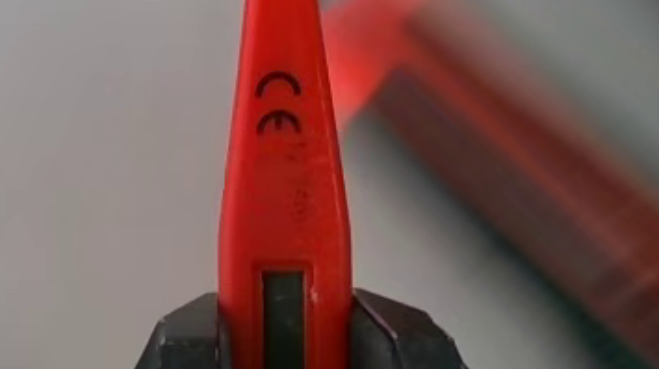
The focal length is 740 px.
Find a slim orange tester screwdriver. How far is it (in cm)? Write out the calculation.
Pixel: (284, 212)
Opposite edges: (219, 255), (349, 255)
Apparent size = 349 − 219 = 130 px
Physical size ≈ 1.6 cm
Distance from the camera = focal length × physical size ÷ apparent size = 740 × 1.6 ÷ 130 = 9.1 cm
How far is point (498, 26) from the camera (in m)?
0.138
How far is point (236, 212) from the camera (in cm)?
8.9
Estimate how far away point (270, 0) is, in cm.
8.8
